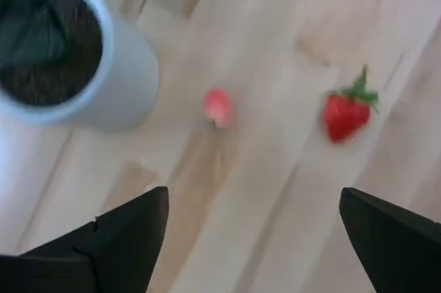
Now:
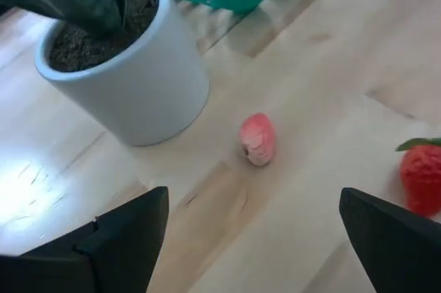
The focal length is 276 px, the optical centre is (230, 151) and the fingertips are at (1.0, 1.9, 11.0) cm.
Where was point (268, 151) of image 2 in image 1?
[230, 119]
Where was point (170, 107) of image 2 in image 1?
[135, 99]
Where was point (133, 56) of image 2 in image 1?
[101, 83]
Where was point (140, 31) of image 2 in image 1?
[91, 51]
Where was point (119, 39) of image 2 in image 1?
[73, 64]
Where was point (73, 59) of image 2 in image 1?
[34, 92]
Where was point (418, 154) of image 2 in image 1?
[333, 107]
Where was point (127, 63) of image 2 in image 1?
[98, 93]
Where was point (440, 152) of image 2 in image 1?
[346, 106]
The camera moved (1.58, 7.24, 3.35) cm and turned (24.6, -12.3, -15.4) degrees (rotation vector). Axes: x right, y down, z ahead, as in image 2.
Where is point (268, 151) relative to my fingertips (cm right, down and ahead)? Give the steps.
In image 1: (230, 119)
Lens distortion: small
Without the rotation = (230, 119) rotated by (-24.6, 12.3, 15.4) degrees = (284, 250)
Parallax in y = 250 − 151 = 99 px
Pixels from centre = 250 − 151 = 99 px
Depth = (focal length × move down − pixels from centre × move ahead) ÷ parallax = (276 × 7.24 − 99 × 3.35) ÷ 99 = (1998.24 − 331.65) ÷ 99 = 1666.59 ÷ 99 = 16.8 cm
Right of the camera = (x − centre x) × depth ÷ focal length = (268 − 230) × 16.8 ÷ 276 = 2.3 cm
Down from the camera = (y − centre y) × depth ÷ focal length = (151 − 151) × 16.8 ÷ 276 = 0.0 cm
Offset = (right, down, depth) − fingertips = (2.3, 0.0, 16.8) − (1.0, 1.9, 11.0) = (1.3, -1.9, 5.8) cm
Between the fingers? no
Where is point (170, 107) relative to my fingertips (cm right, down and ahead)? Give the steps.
In image 1: (135, 99)
Lens distortion: small
Without the rotation = (135, 99) rotated by (-24.6, 12.3, 15.4) degrees = (198, 203)
Parallax in y = 203 − 107 = 96 px
Pixels from centre = 203 − 151 = 52 px
Depth = (focal length × move down − pixels from centre × move ahead) ÷ parallax = (276 × 7.24 − 52 × 3.35) ÷ 96 = (1998.24 − 174.2) ÷ 96 = 1824.04 ÷ 96 = 19.0 cm
Right of the camera = (x − centre x) × depth ÷ focal length = (170 − 230) × 19.0 ÷ 276 = -4.1 cm
Down from the camera = (y − centre y) × depth ÷ focal length = (107 − 151) × 19.0 ÷ 276 = -3.0 cm
Offset = (right, down, depth) − fingertips = (-4.1, -3.0, 19.0) − (1.0, 1.9, 11.0) = (-5.1, -4.9, 8.0) cm
Between the fingers? no
